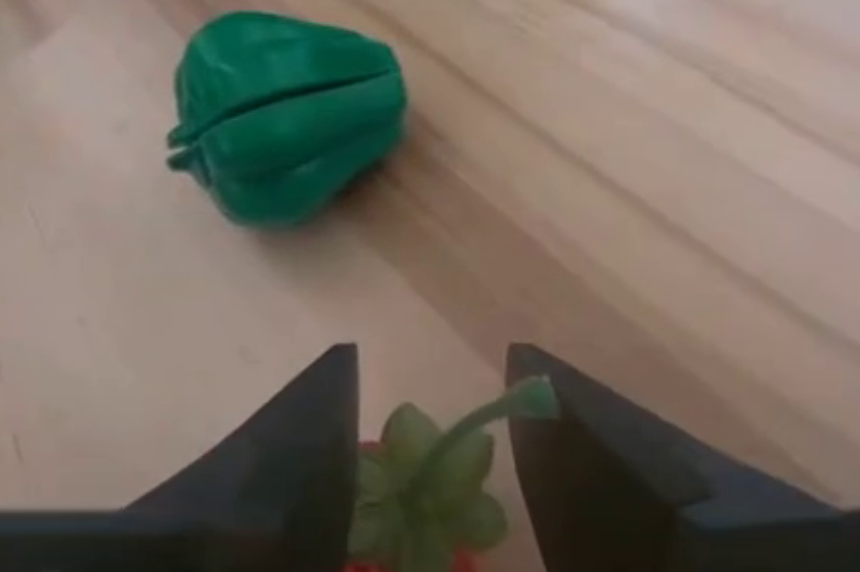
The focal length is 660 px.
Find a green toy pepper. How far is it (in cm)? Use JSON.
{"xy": [287, 113], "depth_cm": 14.4}
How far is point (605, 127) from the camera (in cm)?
16.3
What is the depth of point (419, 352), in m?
0.14
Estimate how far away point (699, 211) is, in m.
0.14
